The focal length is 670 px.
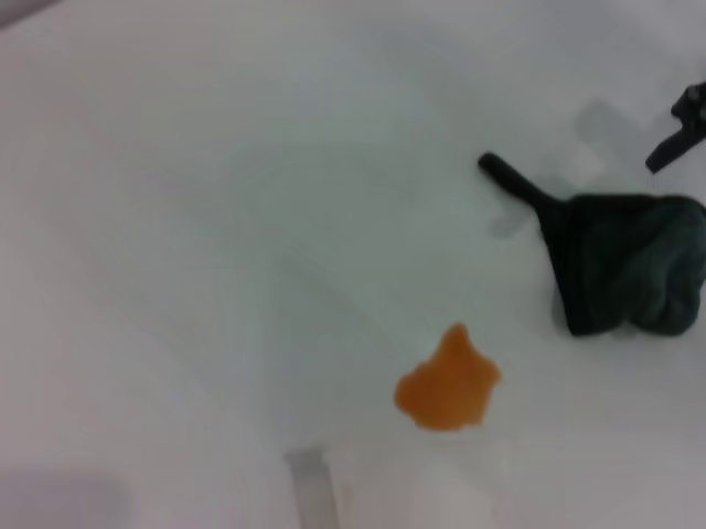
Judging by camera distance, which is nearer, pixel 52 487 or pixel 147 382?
pixel 52 487

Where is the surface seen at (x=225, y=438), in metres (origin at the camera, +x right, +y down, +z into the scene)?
(-0.051, 0.072, 0.286)

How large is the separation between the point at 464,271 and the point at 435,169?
0.233 feet

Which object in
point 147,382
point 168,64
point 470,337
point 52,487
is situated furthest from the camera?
point 168,64

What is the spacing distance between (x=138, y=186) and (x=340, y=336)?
0.126 meters

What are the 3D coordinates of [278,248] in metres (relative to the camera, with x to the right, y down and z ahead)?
(-0.034, -0.010, 0.343)

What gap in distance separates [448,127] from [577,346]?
0.156m

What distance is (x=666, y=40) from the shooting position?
1.798 feet

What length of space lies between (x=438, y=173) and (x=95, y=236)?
7.74 inches

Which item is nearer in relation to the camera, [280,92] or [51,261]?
[51,261]

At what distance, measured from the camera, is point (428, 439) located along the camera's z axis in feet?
1.024

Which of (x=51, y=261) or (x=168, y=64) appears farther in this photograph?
(x=168, y=64)

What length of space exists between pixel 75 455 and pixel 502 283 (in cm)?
22.9

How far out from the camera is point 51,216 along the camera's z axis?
0.316 metres

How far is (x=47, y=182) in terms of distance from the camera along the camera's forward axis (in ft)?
1.066

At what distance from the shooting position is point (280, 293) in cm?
32.9

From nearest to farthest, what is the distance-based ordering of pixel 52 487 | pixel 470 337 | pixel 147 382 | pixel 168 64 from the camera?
pixel 52 487 < pixel 147 382 < pixel 470 337 < pixel 168 64

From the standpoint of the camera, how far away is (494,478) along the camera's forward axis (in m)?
0.311

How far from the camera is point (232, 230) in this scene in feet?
1.116

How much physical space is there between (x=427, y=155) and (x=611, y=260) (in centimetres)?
12.1

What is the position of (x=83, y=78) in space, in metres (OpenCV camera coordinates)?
(-0.140, -0.101, 0.362)

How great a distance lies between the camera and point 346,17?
1.478 ft

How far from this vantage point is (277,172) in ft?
1.206
